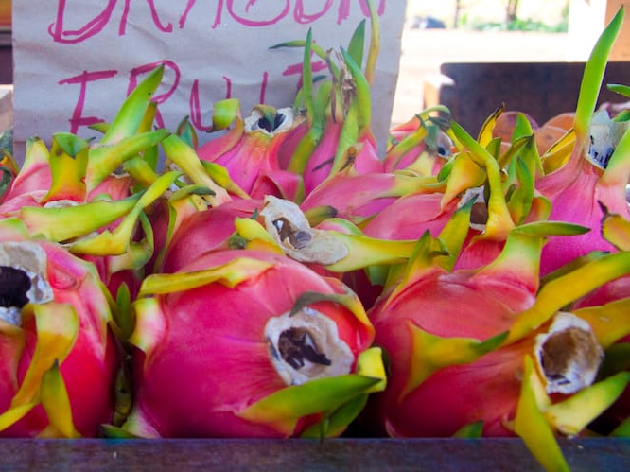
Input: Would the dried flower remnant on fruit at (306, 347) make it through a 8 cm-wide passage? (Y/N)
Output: Y
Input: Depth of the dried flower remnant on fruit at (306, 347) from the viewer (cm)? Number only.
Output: 45.1
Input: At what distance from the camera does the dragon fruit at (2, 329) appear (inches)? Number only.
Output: 17.2
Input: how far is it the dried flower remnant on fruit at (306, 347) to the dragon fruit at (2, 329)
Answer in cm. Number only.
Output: 12.1
